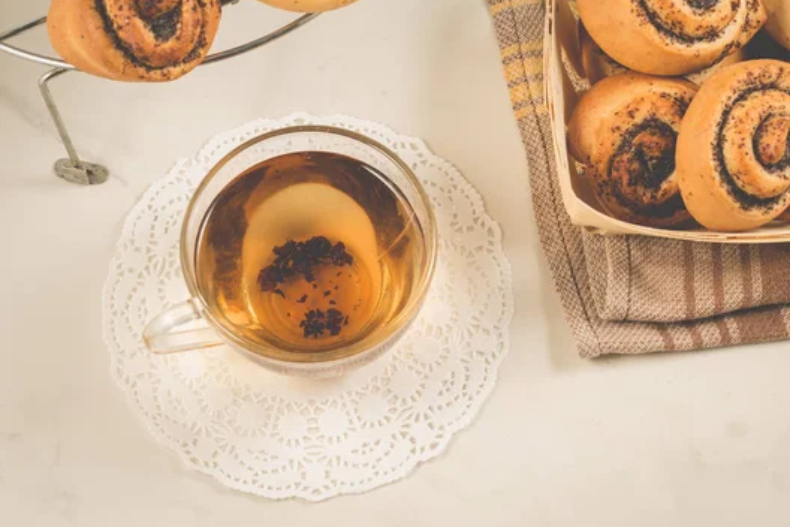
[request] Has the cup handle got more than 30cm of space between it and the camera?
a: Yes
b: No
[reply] a
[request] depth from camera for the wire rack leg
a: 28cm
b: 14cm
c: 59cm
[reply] c
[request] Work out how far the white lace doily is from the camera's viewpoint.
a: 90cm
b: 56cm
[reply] b
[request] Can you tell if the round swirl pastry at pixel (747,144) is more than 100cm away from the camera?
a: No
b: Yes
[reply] a
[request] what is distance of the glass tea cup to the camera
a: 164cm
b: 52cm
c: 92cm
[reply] b
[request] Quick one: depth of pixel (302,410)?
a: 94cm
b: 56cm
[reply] b
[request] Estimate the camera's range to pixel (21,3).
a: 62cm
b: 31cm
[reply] a
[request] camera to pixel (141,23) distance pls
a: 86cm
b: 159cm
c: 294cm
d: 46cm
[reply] d
